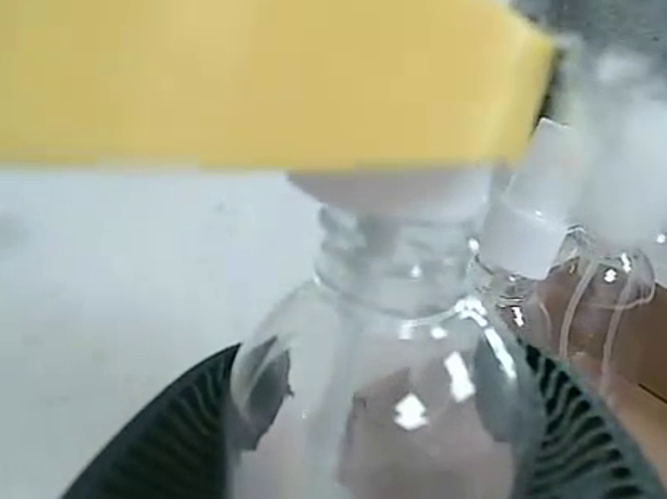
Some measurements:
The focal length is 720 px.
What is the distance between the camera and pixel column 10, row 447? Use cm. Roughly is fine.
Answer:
about 30 cm
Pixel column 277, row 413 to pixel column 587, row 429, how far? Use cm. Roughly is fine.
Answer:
about 4 cm
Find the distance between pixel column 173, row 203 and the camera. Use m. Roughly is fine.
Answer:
about 0.46 m
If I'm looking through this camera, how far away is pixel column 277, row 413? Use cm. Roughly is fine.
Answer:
about 10 cm
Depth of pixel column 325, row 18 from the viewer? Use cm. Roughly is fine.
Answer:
about 6 cm
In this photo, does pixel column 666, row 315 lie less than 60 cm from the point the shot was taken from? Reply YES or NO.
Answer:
YES
